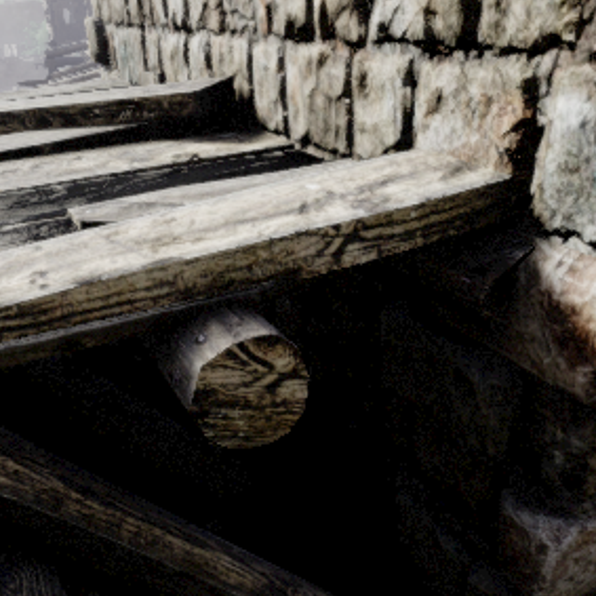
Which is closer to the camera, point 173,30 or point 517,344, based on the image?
point 517,344

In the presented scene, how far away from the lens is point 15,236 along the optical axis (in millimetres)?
2223

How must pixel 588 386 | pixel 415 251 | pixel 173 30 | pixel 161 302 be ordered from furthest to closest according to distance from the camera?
pixel 173 30
pixel 415 251
pixel 588 386
pixel 161 302

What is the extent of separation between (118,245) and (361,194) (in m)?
0.69

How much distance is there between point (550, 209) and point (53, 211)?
1.66 meters

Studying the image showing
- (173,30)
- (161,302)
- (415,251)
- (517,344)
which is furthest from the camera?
(173,30)

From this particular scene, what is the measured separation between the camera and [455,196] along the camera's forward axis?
192 centimetres

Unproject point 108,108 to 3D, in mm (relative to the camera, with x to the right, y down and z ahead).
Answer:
(-919, -886, 3538)

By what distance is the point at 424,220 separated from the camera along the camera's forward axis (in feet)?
6.21

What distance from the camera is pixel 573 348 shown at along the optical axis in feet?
5.90

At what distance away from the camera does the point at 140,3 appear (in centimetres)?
508

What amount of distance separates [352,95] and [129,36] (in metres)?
3.42

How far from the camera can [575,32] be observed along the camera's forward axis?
5.61 ft

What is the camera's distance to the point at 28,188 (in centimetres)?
284

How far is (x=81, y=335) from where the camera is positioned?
1.54 meters

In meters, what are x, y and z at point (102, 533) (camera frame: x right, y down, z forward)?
(-0.53, 0.65, 1.77)

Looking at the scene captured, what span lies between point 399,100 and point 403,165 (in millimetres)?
348

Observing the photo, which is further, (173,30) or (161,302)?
(173,30)

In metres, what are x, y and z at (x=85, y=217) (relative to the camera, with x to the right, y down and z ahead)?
(-0.68, -0.24, 2.28)

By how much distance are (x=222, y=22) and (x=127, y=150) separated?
948mm

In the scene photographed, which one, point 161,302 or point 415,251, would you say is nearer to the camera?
point 161,302

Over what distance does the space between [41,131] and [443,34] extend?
7.36 ft

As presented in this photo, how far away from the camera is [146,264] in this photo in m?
1.63
